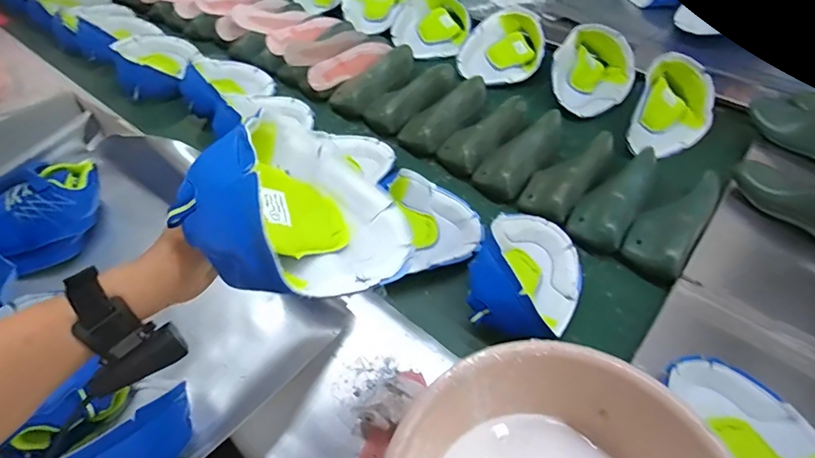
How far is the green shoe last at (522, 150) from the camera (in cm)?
84.9
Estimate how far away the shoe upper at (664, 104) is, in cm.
85.6
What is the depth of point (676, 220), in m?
0.67
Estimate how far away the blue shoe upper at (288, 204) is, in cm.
41.1
